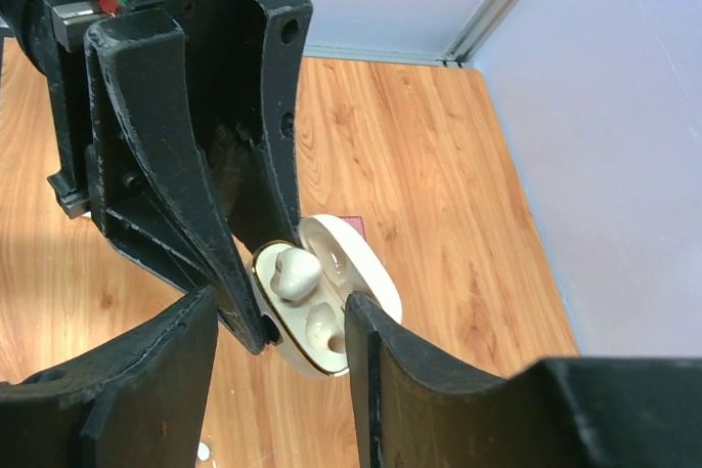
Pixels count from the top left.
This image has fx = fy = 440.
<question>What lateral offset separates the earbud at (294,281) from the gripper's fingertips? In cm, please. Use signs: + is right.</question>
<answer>+0.5</answer>
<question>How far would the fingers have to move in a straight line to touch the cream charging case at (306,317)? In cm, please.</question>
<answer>1.3</answer>
